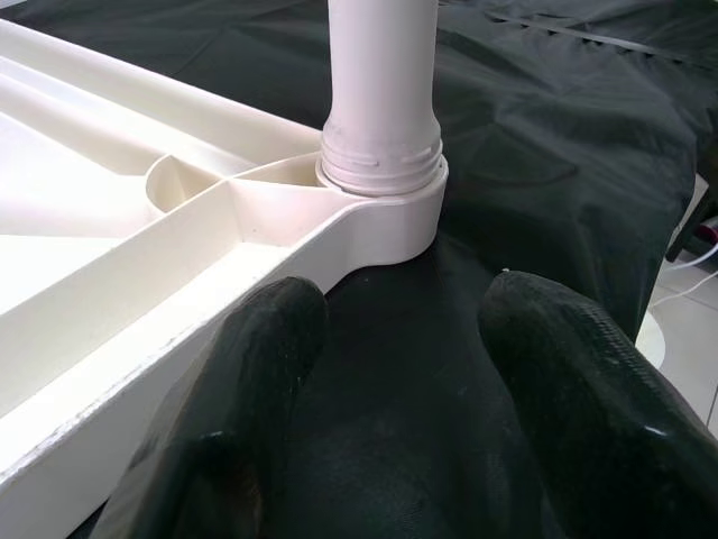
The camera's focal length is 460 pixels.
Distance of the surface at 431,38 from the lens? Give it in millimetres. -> 142 mm.
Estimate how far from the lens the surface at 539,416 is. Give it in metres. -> 0.077 m.
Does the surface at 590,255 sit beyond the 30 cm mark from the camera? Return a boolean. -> False
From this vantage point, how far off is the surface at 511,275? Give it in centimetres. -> 9.3 cm.
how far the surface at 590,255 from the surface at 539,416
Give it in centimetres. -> 14.5 cm.
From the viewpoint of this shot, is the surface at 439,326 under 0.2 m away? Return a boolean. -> True
